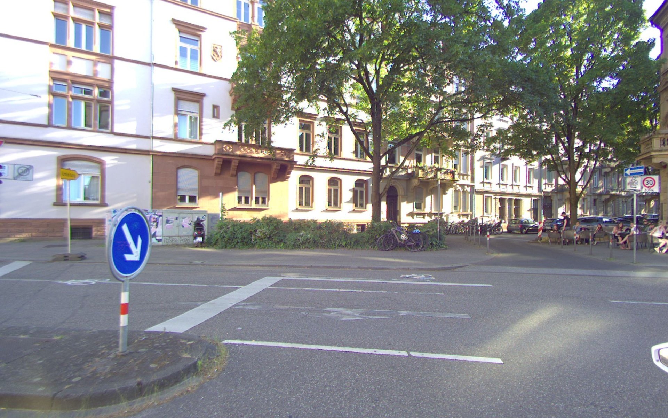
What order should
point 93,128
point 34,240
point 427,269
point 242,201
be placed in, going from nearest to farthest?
point 427,269
point 34,240
point 93,128
point 242,201

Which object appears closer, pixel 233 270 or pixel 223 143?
pixel 233 270

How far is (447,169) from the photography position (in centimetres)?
3098

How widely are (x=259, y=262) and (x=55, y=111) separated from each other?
20.5 metres

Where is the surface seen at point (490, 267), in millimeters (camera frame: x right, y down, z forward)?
(4741, 1664, 10549)

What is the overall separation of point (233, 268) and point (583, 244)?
17.9 meters

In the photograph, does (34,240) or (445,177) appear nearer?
(34,240)

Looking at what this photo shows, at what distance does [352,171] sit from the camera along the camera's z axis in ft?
88.2

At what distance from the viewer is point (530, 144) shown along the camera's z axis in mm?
17851

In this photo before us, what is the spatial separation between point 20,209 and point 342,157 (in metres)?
19.1

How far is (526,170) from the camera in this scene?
39.9 m

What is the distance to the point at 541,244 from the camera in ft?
58.6

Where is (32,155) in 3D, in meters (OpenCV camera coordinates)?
(-15.22, -2.71, 17.16)

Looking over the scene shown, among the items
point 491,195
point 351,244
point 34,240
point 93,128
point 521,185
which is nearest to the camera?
point 351,244

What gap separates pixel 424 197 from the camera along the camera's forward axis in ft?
102

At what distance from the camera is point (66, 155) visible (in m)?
17.9

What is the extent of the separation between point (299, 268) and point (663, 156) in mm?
20308

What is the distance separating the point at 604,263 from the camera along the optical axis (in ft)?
37.6

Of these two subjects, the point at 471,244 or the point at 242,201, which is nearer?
the point at 471,244

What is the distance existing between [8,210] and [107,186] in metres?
4.25

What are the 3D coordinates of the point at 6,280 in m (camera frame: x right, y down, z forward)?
(-7.09, 1.42, 7.35)

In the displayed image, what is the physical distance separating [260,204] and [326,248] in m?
10.2

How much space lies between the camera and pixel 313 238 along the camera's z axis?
14871mm
